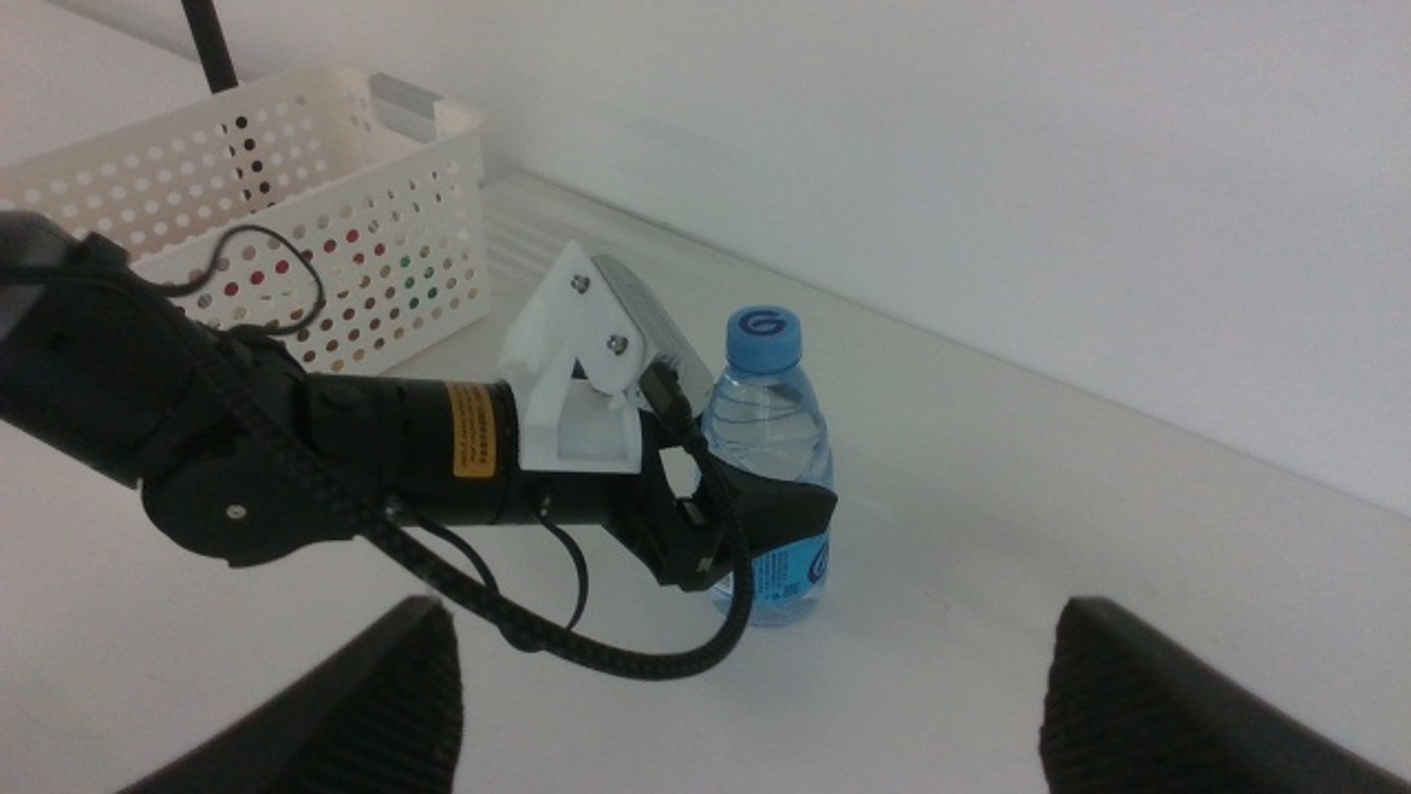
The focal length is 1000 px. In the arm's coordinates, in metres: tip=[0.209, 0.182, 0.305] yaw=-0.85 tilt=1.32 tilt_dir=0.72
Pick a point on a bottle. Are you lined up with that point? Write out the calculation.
Bottle: at (761, 422)
Spot straight below the gripper: below the image
Offset right in the image ≈ 0.013 m
Offset up in the image ≈ 0.262 m
Image right, in the arm's axes = (cos(yaw), sin(yaw)) = (cos(-0.85), sin(-0.85)) = (0.660, -0.751)
Image up, in the arm's axes = (-sin(yaw), cos(yaw)) = (0.751, 0.660)
Move = offset right × image right + offset up × image up = 0.013 × (0.660, -0.751) + 0.262 × (0.751, 0.660) = (0.205, 0.163) m
New position = tip + move = (0.209, 0.182) + (0.205, 0.163) = (0.414, 0.345) m
Distance to move = √(0.205² + 0.163²) = 0.262 m
Lined up (within 0.02 m)? 0.262 ≥ 0.02, so no
